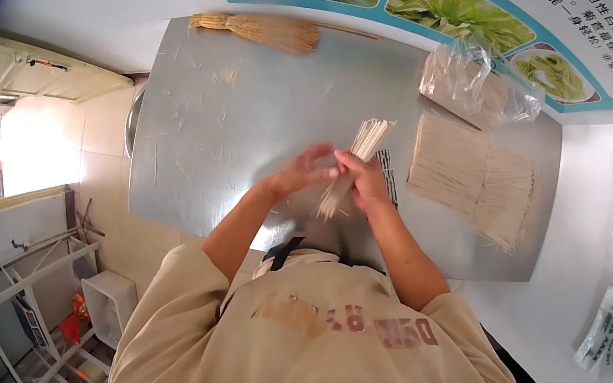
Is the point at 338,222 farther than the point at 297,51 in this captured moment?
Yes

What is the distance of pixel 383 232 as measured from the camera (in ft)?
1.407

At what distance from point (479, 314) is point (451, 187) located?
0.870 m

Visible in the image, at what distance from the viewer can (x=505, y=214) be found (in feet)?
2.179

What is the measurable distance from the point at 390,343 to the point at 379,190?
0.863 ft

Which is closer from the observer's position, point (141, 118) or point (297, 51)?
point (297, 51)

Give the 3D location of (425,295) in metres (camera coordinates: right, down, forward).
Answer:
(0.205, 0.182, 0.378)

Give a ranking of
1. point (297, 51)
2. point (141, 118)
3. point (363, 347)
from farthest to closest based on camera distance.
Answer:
point (141, 118), point (297, 51), point (363, 347)

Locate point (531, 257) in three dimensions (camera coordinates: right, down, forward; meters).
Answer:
(0.911, 0.265, 0.697)

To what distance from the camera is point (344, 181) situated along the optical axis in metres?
0.503

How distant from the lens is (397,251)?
41.0 centimetres

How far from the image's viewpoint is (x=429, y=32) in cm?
50.6

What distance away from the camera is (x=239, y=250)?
433mm

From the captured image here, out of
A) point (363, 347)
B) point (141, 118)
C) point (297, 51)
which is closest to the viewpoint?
point (363, 347)

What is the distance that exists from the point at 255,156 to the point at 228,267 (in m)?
0.363

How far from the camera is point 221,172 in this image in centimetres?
69.2

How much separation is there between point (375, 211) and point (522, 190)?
0.679 m

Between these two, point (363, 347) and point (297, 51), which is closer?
point (363, 347)

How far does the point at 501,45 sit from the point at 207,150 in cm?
86.0

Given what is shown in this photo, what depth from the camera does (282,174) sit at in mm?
442

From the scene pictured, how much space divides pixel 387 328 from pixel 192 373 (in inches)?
9.90

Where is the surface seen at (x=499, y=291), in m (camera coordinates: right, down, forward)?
(0.893, 0.468, 0.853)

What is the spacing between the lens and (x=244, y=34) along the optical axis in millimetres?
617
